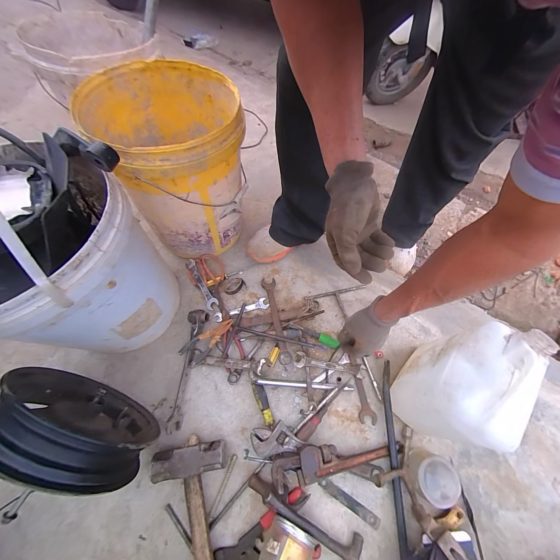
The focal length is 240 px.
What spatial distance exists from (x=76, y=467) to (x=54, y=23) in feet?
3.379

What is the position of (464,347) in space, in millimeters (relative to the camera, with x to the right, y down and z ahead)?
(326, 120, 425)

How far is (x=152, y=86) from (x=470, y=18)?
1.979 feet

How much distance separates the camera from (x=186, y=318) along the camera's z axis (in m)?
0.659

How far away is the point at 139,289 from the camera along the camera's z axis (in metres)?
0.464

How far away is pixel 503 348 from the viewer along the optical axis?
39.9cm

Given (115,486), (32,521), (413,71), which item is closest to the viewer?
(115,486)

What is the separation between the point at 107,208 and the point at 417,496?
2.521ft

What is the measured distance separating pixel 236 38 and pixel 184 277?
172.2cm

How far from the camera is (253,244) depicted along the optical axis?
0.716m

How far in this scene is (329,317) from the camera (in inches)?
26.31

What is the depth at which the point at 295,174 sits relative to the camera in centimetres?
54.1

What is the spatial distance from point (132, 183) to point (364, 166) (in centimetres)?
42.9

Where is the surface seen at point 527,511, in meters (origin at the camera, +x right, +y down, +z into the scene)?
(0.516, 0.483, 0.502)

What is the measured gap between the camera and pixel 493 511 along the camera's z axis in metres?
0.499

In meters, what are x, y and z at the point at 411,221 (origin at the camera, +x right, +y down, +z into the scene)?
(0.455, -0.203, 0.831)

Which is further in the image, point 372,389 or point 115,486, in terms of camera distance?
point 372,389

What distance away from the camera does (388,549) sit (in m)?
0.462

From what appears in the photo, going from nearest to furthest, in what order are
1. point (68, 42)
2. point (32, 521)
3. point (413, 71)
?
1. point (32, 521)
2. point (68, 42)
3. point (413, 71)

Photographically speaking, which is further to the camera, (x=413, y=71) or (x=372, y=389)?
(x=413, y=71)

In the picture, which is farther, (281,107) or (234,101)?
(234,101)

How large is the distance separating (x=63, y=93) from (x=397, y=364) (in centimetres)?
108.4

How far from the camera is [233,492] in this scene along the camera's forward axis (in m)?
0.495
